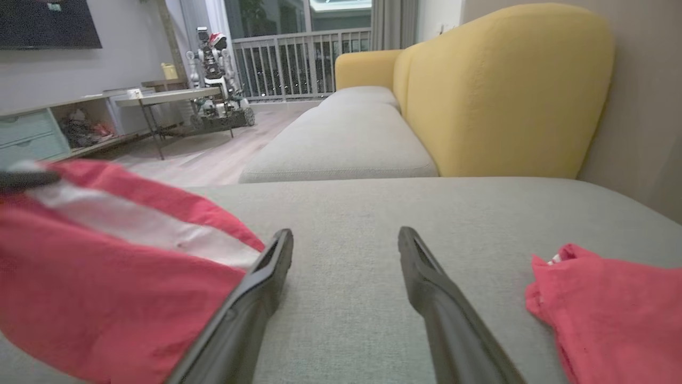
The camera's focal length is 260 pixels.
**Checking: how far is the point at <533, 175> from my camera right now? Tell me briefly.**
0.618 m, roughly.

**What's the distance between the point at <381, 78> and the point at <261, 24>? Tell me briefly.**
Straight line: 2.241 m.

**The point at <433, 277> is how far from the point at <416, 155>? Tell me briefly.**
roughly 0.702 m

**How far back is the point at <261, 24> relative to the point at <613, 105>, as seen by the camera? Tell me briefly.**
Just about 3.150 m.

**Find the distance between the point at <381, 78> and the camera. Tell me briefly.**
Estimated at 2.685 m.

